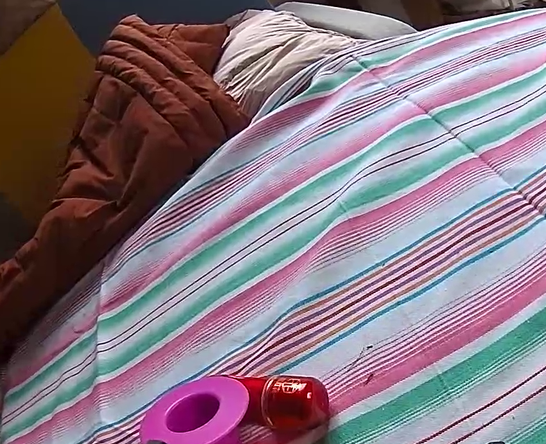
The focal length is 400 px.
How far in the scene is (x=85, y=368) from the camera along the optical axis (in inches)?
11.65

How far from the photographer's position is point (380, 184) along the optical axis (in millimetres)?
258

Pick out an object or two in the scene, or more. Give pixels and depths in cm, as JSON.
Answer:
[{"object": "bed", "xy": [457, 268], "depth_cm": 19.0}]

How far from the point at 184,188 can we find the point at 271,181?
0.09 m

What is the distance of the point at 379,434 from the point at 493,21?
450mm

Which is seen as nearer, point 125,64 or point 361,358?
point 361,358

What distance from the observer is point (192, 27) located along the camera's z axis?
573 millimetres

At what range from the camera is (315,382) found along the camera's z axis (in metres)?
0.17

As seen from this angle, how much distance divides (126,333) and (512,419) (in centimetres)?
27.7

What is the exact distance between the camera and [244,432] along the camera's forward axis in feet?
0.61

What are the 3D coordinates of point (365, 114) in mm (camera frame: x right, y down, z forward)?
(76, -97, 330)

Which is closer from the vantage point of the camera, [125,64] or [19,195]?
[125,64]

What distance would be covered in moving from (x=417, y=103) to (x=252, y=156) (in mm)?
152

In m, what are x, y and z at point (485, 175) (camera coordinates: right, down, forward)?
(0.129, -0.036, 0.222)

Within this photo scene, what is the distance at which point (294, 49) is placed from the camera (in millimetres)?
486

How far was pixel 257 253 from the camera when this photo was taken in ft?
0.90

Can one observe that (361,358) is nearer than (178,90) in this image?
Yes

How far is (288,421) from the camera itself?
0.530 ft
